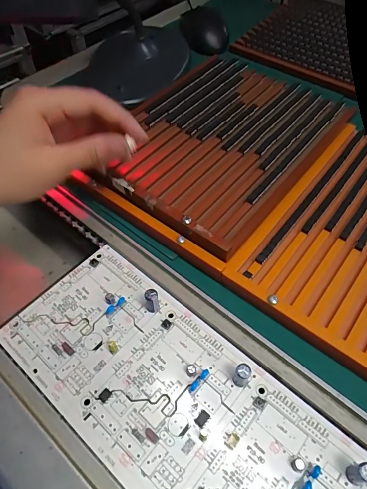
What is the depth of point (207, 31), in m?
0.493
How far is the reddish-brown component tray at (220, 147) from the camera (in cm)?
34.5
